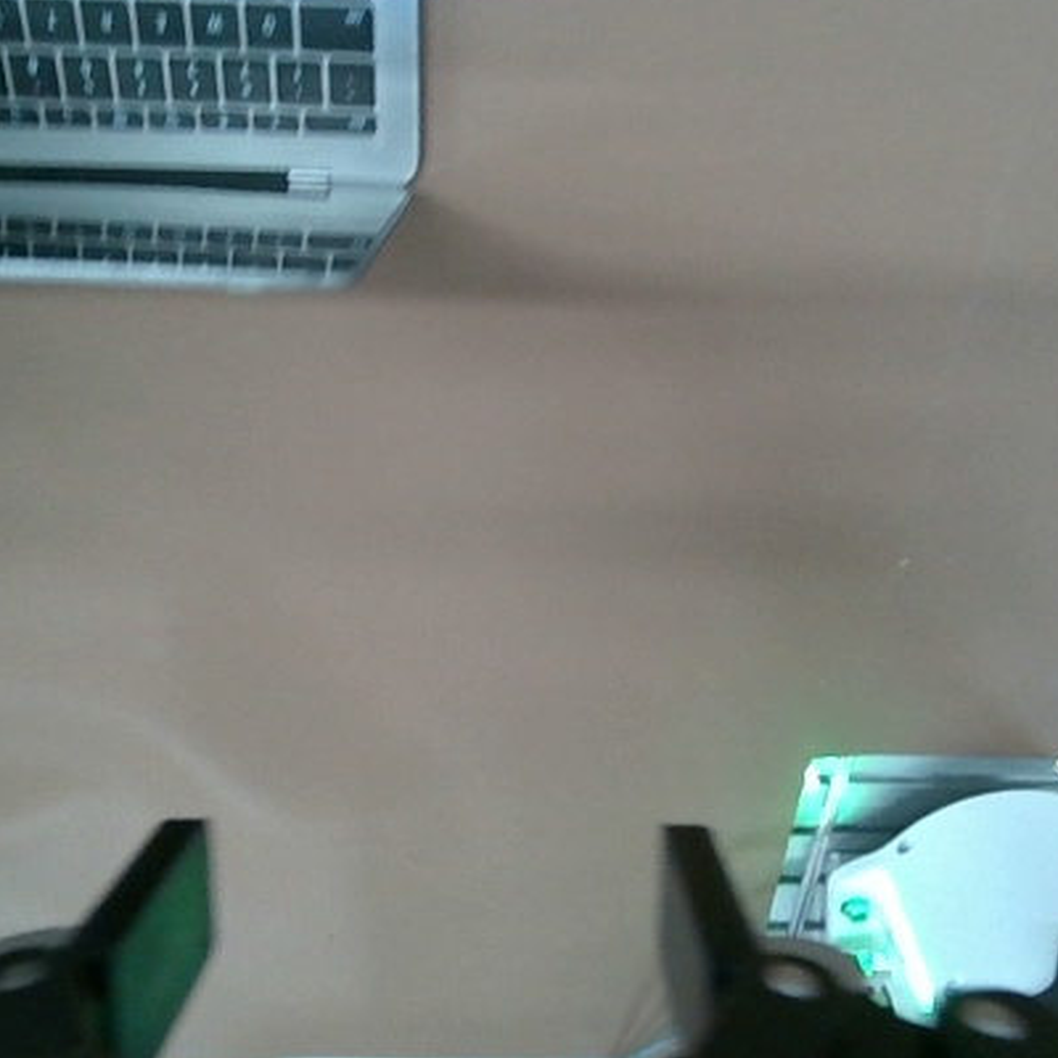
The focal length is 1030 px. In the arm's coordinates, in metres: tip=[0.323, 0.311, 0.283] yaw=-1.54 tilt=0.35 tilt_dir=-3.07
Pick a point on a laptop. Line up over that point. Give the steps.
Laptop: pixel (35, 67)
Spot straight below the gripper: (463, 324)
Offset right in the picture ≈ -0.149 m
Offset up in the picture ≈ 0.102 m
Picture right, in the arm's axes = (cos(yaw), sin(yaw)) = (cos(-1.54), sin(-1.54)) = (0.031, -1.000)
Picture up, in the arm's axes = (-sin(yaw), cos(yaw)) = (1.000, 0.031)
Move = offset right × picture right + offset up × picture up = -0.149 × (0.031, -1.000) + 0.102 × (1.000, 0.031) = (0.097, 0.152) m
Goal = tip + move = (0.323, 0.311) + (0.097, 0.152) = (0.420, 0.463) m
Distance to move = √(0.097² + 0.152²) = 0.180 m
Lined up to begin with (within 0.02 m)? 0.180 ≥ 0.02, so no
